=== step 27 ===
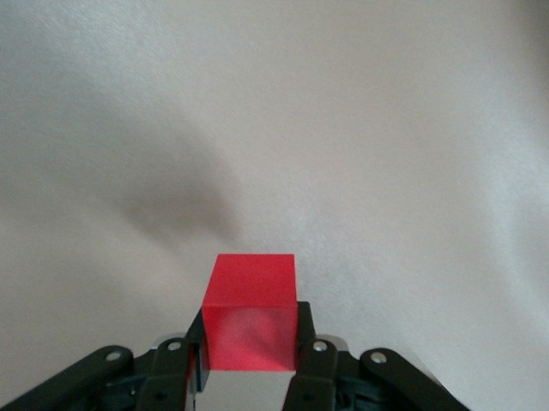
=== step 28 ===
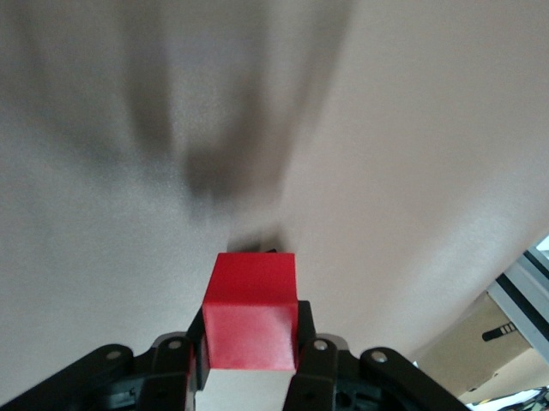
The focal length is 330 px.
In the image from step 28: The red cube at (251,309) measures 4cm across.
